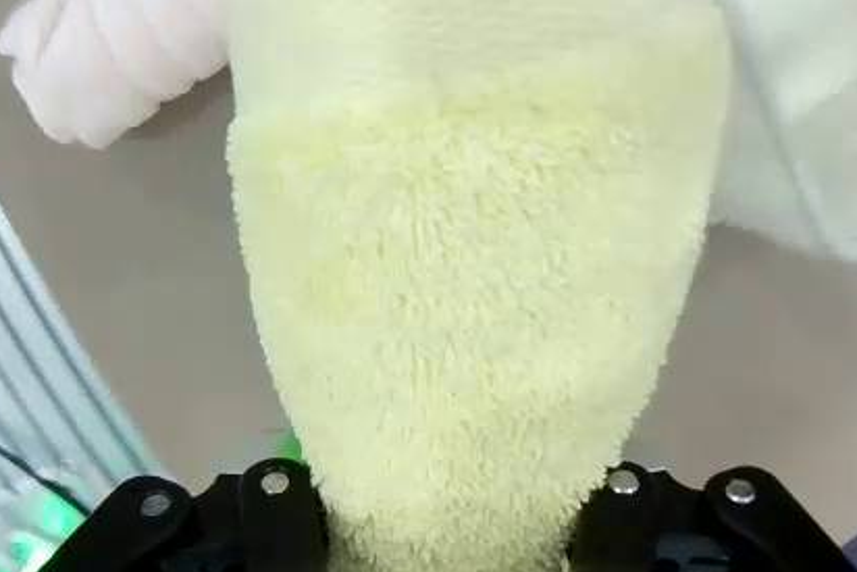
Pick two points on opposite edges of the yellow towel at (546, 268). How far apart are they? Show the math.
Actual span ≈ 6.4 cm
Endpoints: (257, 324), (704, 238)
Span in the image = √((704 - 257)² + (324 - 238)²) = 455 px
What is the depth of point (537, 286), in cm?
9.3
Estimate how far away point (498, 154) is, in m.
0.086
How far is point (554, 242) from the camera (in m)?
0.092
